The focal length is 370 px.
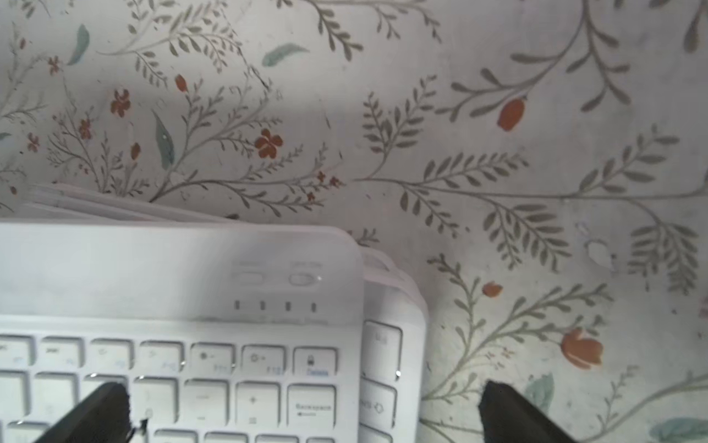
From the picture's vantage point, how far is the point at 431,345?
0.523 ft

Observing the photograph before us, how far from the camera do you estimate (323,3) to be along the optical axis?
15.6 centimetres

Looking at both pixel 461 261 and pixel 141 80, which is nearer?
pixel 461 261

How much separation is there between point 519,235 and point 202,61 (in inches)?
6.44

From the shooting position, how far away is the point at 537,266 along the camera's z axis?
14.4cm

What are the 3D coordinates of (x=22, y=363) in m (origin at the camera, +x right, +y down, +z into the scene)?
(-0.111, 0.045, 0.113)

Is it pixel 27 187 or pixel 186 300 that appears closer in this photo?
pixel 186 300

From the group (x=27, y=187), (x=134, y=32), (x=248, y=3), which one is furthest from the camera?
(x=27, y=187)

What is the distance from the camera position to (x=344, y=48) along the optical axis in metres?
0.155

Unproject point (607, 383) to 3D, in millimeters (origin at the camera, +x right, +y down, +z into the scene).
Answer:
(85, 51, 142)

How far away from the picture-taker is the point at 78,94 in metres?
0.210

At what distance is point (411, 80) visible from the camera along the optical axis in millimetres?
149

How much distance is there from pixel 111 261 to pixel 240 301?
42mm

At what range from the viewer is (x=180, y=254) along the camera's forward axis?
0.108m

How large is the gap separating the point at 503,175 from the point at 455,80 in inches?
1.49

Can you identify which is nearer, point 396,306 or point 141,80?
point 396,306

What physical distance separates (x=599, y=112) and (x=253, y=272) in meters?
0.124

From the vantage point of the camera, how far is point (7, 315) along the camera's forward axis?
0.357ft

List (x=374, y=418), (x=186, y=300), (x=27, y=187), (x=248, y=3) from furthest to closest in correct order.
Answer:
(x=27, y=187), (x=248, y=3), (x=374, y=418), (x=186, y=300)

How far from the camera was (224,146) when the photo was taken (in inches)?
7.08

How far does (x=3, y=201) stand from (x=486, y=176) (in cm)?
33.2

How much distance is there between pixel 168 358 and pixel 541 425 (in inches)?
4.10

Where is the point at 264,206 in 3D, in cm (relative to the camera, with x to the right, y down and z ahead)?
(-4.4, -0.7, 17.6)
